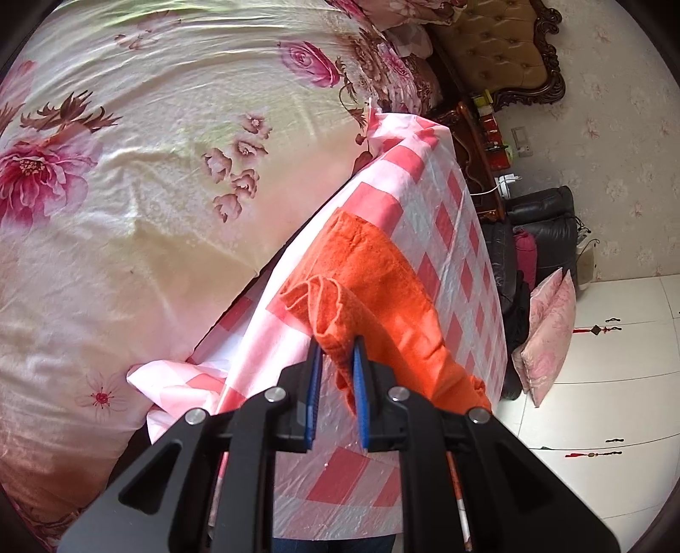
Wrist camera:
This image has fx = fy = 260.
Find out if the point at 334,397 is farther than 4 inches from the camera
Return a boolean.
True

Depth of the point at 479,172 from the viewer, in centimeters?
It's 92.7 centimeters away.

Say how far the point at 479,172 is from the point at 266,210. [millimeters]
~1001 millimeters

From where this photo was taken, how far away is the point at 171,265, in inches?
The point at 171,265 sits about 8.5 inches away.

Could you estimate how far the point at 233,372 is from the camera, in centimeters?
Approximately 14.4 centimeters.

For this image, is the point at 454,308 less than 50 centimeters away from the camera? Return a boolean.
True

